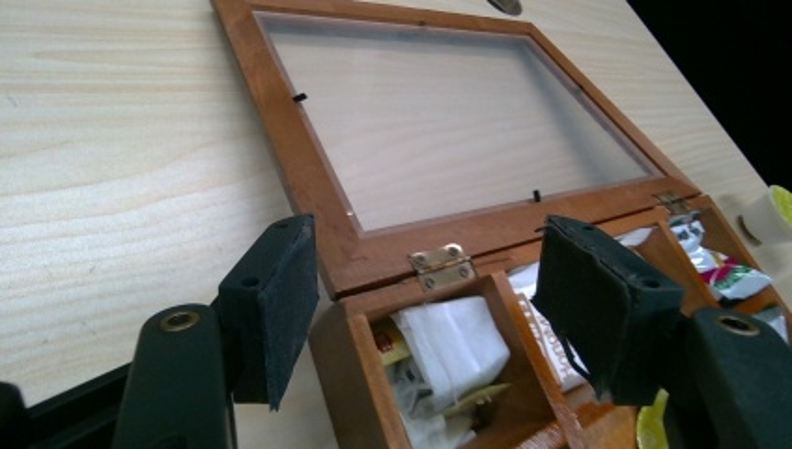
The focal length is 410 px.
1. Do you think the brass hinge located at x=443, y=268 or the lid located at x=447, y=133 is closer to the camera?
the brass hinge
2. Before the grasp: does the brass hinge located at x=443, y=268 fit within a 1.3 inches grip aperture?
yes
